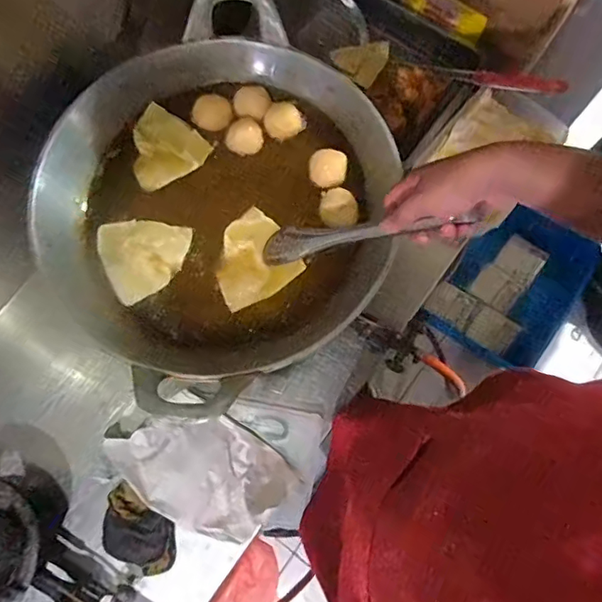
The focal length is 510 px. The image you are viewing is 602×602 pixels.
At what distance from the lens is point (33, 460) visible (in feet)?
2.667

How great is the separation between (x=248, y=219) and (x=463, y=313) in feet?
3.060

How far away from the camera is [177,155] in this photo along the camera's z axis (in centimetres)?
69.9

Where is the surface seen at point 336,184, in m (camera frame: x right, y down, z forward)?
(0.047, -0.157, 0.689)

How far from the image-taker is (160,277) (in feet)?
2.171

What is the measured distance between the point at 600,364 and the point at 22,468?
1492 millimetres

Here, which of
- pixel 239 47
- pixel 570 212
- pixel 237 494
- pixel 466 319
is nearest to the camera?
pixel 570 212

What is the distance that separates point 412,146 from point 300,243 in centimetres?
39.5

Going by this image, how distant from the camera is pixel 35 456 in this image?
0.816m

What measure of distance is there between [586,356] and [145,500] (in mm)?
1323

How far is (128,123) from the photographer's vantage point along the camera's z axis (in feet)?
2.355

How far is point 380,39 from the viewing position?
0.985 metres

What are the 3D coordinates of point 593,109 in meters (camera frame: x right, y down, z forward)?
(1.016, -0.664, 1.769)

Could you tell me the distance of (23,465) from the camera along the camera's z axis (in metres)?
0.803

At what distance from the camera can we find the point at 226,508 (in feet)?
2.474

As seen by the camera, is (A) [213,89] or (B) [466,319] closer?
(A) [213,89]

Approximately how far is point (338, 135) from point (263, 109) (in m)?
0.112

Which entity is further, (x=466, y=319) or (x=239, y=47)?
(x=466, y=319)

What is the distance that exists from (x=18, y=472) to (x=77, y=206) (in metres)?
0.432

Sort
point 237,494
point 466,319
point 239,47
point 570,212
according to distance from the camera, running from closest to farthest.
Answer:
point 570,212 < point 239,47 < point 237,494 < point 466,319

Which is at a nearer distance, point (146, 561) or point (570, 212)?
point (570, 212)

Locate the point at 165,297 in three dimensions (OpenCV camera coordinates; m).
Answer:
(-0.173, -0.004, 0.656)

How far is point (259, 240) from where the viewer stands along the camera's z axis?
26.37 inches
